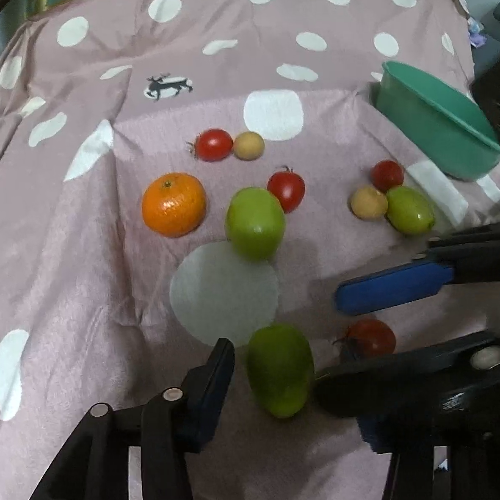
Operator: For my depth test, please say which of the teal basin at (x=429, y=128) and the green fruit at (x=255, y=223) is the farther object.
A. the teal basin B. the green fruit
Robot: A
Operator: The green fruit at (x=255, y=223) less wide than 2 cm?
A. No B. Yes
Robot: A
Operator: distance camera the pink dotted cloth at (x=78, y=263)
A. 11.7 cm B. 5.7 cm
Robot: A
Operator: I want to know how far the green fruit at (x=255, y=223) is from the teal basin at (x=429, y=128).
A. 45.7 cm B. 21.5 cm
Robot: B
